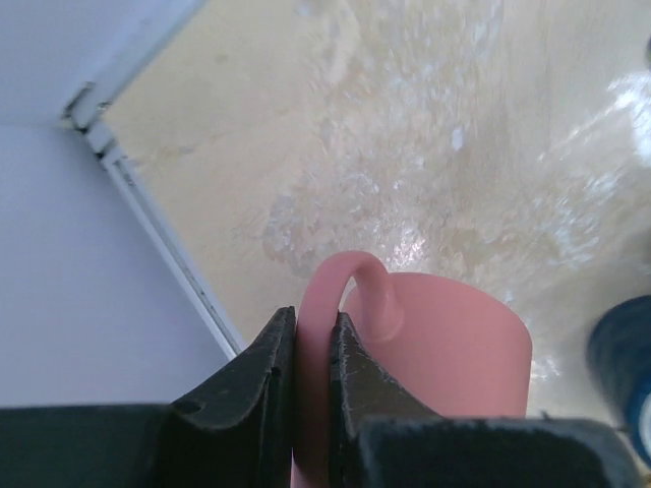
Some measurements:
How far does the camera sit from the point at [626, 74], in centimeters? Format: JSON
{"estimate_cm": 26.5}

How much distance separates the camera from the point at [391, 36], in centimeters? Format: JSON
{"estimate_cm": 30.9}

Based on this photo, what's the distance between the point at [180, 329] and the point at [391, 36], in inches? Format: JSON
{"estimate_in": 12.5}

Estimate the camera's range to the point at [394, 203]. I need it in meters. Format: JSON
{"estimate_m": 0.329}

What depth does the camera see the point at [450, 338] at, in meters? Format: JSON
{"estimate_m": 0.144}

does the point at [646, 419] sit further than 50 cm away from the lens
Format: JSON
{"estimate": false}

